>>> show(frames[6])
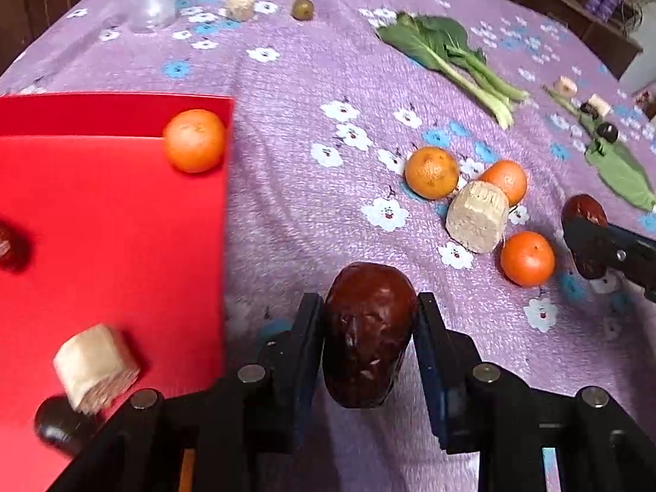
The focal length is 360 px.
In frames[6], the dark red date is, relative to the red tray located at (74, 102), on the right.
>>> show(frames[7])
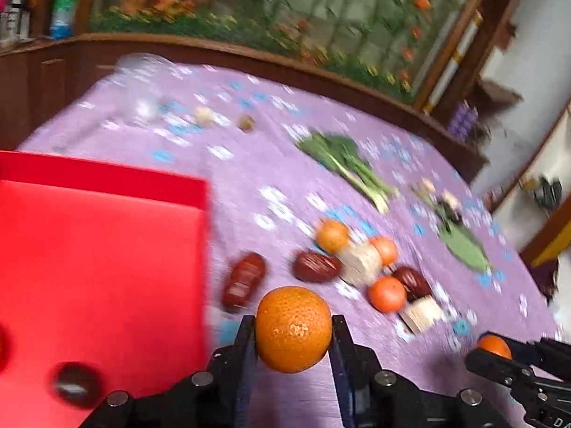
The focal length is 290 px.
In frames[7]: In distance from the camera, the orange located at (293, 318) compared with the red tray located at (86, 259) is closer.
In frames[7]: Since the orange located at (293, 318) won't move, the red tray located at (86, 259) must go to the right in the image to meet it.
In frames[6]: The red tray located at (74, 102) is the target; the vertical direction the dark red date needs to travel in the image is up.
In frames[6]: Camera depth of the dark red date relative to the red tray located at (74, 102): closer.
